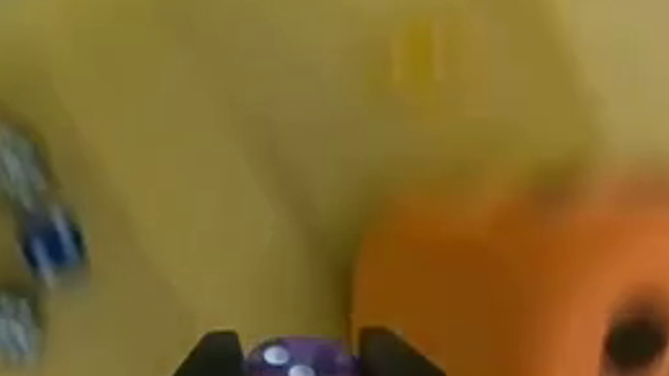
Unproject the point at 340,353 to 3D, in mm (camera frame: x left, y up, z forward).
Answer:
(-1, -20, 101)

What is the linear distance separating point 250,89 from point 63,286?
2.69 inches

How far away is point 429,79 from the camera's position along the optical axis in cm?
23.6

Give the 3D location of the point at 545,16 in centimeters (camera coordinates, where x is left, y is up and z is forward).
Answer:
(-5.9, 4.8, 25.0)

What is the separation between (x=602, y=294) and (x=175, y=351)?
106 mm

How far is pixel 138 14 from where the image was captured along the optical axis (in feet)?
0.672

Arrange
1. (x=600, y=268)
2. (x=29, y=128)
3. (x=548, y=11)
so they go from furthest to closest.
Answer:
(x=548, y=11)
(x=29, y=128)
(x=600, y=268)

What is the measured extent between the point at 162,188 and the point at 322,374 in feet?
0.399

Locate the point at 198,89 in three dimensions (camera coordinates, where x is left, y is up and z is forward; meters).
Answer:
(0.035, 0.025, 0.212)

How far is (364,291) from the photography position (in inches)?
8.46

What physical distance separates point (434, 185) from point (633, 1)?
0.083 m

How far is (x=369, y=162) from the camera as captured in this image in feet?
0.760

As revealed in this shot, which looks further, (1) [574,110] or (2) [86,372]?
(1) [574,110]

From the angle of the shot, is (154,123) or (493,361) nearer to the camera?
(493,361)

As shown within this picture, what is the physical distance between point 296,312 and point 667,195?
0.096 meters

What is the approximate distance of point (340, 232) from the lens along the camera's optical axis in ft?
0.754

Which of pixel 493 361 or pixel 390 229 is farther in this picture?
pixel 390 229

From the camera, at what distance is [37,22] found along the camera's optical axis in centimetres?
19.6

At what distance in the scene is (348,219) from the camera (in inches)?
9.07

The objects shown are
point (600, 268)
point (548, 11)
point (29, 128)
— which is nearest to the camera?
point (600, 268)

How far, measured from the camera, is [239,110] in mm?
217

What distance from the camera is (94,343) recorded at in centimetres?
20.6
